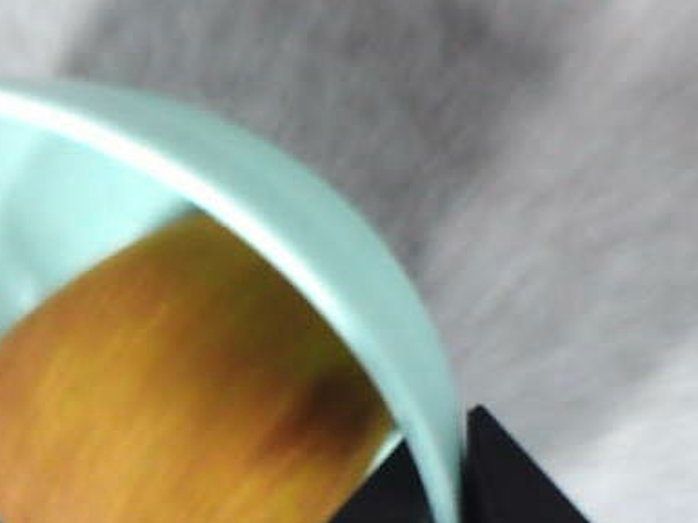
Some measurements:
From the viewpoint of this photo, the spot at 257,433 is 11 cm away.
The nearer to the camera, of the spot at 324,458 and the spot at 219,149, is the spot at 219,149.
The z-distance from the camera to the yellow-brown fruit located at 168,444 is 11 cm.
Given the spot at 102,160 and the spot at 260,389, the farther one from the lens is the spot at 102,160.
